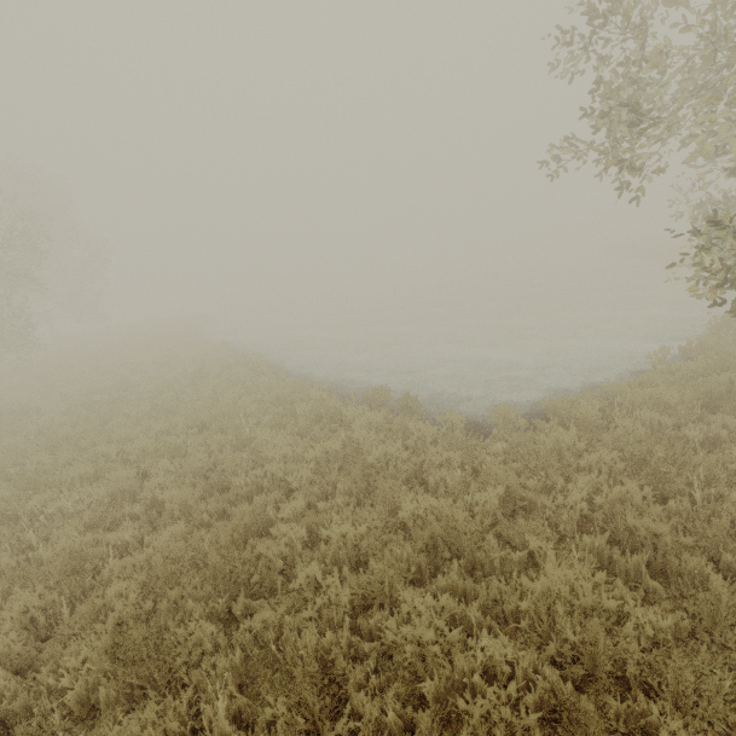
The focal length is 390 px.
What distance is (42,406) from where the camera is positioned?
12.8 meters

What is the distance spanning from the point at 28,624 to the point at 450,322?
63.3ft

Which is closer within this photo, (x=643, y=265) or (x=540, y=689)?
(x=540, y=689)

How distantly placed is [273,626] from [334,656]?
0.85m

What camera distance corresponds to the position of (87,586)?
15.1 feet

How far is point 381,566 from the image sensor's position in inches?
152

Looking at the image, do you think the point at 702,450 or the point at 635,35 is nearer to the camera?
the point at 702,450

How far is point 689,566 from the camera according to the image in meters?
3.68

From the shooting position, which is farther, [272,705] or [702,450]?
[702,450]

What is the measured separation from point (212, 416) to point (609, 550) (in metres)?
8.10

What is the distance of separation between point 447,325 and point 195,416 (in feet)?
45.1

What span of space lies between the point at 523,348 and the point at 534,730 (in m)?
12.0

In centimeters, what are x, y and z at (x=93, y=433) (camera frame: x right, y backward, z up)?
(-639, -892, -152)

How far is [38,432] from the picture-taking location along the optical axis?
34.9 ft

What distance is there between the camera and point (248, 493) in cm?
650

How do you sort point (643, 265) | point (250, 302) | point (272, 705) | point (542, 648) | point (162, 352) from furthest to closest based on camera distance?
point (250, 302) → point (643, 265) → point (162, 352) → point (542, 648) → point (272, 705)

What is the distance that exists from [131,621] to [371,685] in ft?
7.99

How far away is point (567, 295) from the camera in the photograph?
24.2m

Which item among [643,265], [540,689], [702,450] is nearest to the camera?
[540,689]

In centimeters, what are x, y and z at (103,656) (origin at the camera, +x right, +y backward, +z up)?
(-245, -352, -267)

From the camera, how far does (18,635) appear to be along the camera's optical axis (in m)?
4.05

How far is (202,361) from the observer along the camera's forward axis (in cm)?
1478
